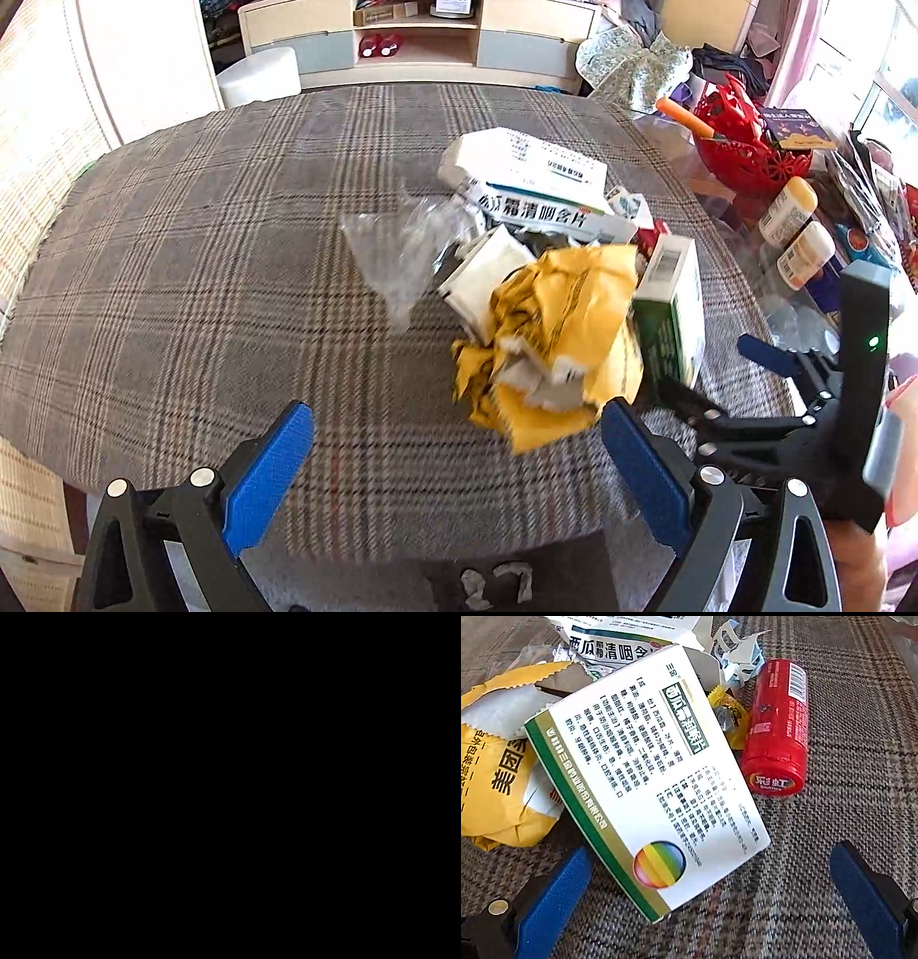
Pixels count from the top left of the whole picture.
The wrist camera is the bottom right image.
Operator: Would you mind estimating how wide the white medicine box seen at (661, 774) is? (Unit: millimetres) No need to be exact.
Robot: 66 millimeters
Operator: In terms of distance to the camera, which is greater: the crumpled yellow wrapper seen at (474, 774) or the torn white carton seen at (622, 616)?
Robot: the torn white carton
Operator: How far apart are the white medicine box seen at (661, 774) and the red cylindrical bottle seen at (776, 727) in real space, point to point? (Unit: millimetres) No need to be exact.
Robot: 72 millimeters
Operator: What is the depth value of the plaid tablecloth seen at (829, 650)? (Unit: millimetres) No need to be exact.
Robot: 233 millimeters
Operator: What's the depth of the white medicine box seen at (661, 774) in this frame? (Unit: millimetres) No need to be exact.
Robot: 107 millimeters
